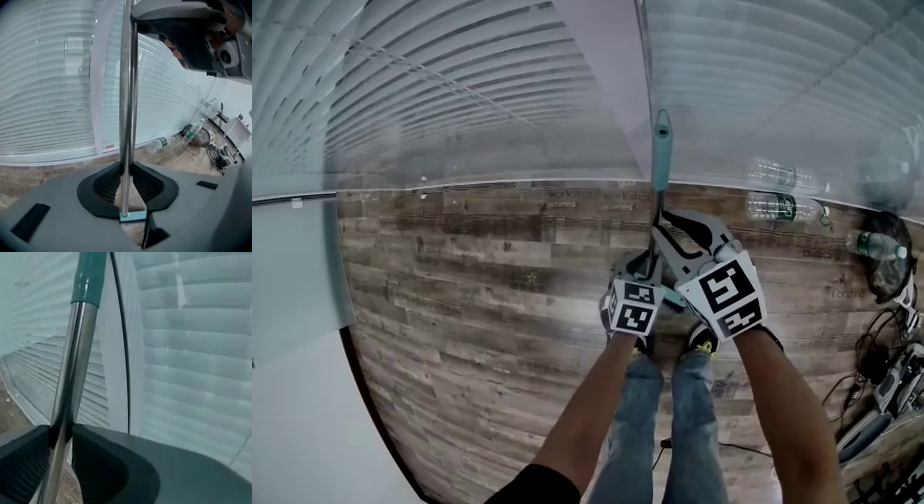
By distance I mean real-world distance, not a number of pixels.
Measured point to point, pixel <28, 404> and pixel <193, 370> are 85 cm apart.
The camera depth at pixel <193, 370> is 17 cm.
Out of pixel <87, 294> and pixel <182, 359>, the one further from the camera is pixel <182, 359>.
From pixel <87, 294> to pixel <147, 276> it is 8 cm.
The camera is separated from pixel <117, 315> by 16 cm.
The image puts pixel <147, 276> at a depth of 14 cm.
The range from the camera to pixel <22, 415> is 76 cm.
